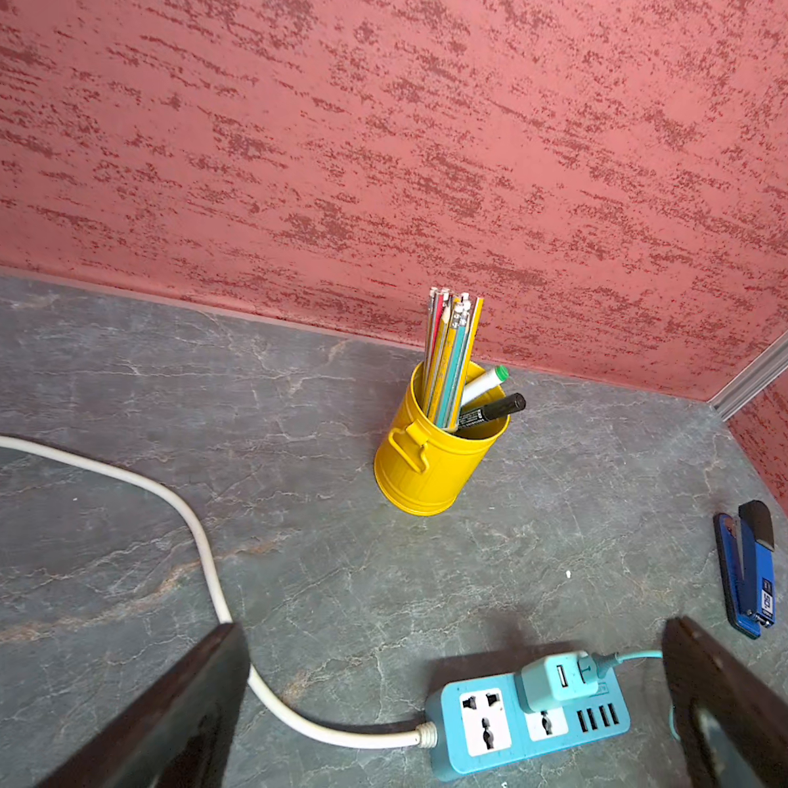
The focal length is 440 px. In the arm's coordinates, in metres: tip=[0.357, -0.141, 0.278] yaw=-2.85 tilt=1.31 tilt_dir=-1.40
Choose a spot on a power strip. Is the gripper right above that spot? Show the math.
Power strip: pixel (490, 734)
Going straight down, the gripper lands: below the picture
Error right in the picture ≈ 0.128 m
Error up in the picture ≈ 0.035 m
Picture right, in the arm's axes = (cos(yaw), sin(yaw)) = (cos(-2.85), sin(-2.85)) = (-0.958, -0.287)
Picture up, in the arm's axes = (-sin(yaw), cos(yaw)) = (0.287, -0.958)
Move = error right * picture right + error up * picture up = 0.128 * (-0.958, -0.287) + 0.035 * (0.287, -0.958) = (-0.113, -0.070) m
New position = tip + move = (0.357, -0.141) + (-0.113, -0.070) = (0.244, -0.211) m
Length of the move = sqrt((-0.113)^2 + (-0.070)^2) = 0.133 m
Lined up (within 0.02 m)? 0.133 >= 0.02, so no
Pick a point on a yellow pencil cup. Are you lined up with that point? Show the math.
Yellow pencil cup: pixel (425, 461)
Going straight down, the gripper lands: below the picture
Error right in the picture ≈ 0.053 m
Error up in the picture ≈ 0.195 m
Picture right, in the arm's axes = (cos(yaw), sin(yaw)) = (cos(-2.85), sin(-2.85)) = (-0.958, -0.287)
Picture up, in the arm's axes = (-sin(yaw), cos(yaw)) = (0.287, -0.958)
Move = error right * picture right + error up * picture up = 0.053 * (-0.958, -0.287) + 0.195 * (0.287, -0.958) = (0.005, -0.202) m
New position = tip + move = (0.357, -0.141) + (0.005, -0.202) = (0.362, -0.343) m
Length of the move = sqrt(0.005^2 + (-0.202)^2) = 0.202 m
Lined up (within 0.02 m)? 0.202 >= 0.02, so no
